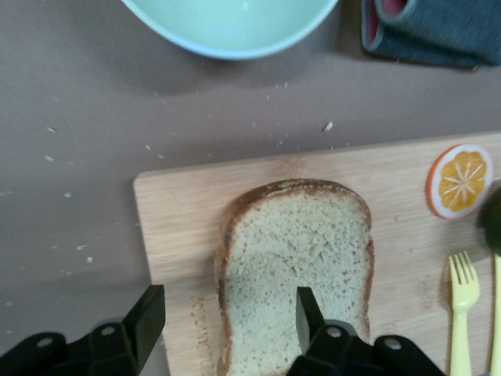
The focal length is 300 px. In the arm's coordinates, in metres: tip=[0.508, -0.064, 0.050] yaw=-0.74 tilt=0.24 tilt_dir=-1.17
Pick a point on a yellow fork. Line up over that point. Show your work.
Yellow fork: pixel (463, 274)
Spot straight below the gripper: (225, 276)
Error right in the image ~ 0.195 m
Error up in the image ~ -0.028 m
Image right, in the arm's axes = (cos(yaw), sin(yaw)) = (cos(-0.74), sin(-0.74)) = (0.738, -0.674)
Image up, in the arm's axes = (-sin(yaw), cos(yaw)) = (0.674, 0.738)
Move = error right * image right + error up * image up = 0.195 * (0.738, -0.674) + (-0.028) * (0.674, 0.738) = (0.125, -0.152) m
Target = tip + move = (0.508, -0.064) + (0.125, -0.152) = (0.633, -0.216) m
Length of the move = sqrt(0.125**2 + (-0.152)**2) = 0.197 m
Lined up before the move (within 0.02 m)? 0.197 >= 0.02, so no
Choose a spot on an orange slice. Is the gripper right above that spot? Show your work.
Orange slice: pixel (462, 174)
Spot straight below the gripper: (225, 276)
Error right in the image ~ 0.182 m
Error up in the image ~ 0.055 m
Image right, in the arm's axes = (cos(yaw), sin(yaw)) = (cos(-0.74), sin(-0.74)) = (0.738, -0.674)
Image up, in the arm's axes = (-sin(yaw), cos(yaw)) = (0.674, 0.738)
Move = error right * image right + error up * image up = 0.182 * (0.738, -0.674) + 0.055 * (0.674, 0.738) = (0.171, -0.082) m
Target = tip + move = (0.508, -0.064) + (0.171, -0.082) = (0.679, -0.146) m
Length of the move = sqrt(0.171**2 + (-0.082)**2) = 0.190 m
Lined up (within 0.02 m)? 0.190 >= 0.02, so no
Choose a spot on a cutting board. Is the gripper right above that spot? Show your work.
Cutting board: pixel (182, 203)
Spot straight below the gripper: (225, 276)
Error right in the image ~ -0.023 m
Error up in the image ~ 0.045 m
Image right, in the arm's axes = (cos(yaw), sin(yaw)) = (cos(-0.74), sin(-0.74)) = (0.738, -0.674)
Image up, in the arm's axes = (-sin(yaw), cos(yaw)) = (0.674, 0.738)
Move = error right * image right + error up * image up = -0.023 * (0.738, -0.674) + 0.045 * (0.674, 0.738) = (0.013, 0.049) m
Target = tip + move = (0.508, -0.064) + (0.013, 0.049) = (0.521, -0.015) m
Length of the move = sqrt(0.013**2 + 0.049**2) = 0.051 m
Lined up (within 0.02 m)? 0.051 >= 0.02, so no
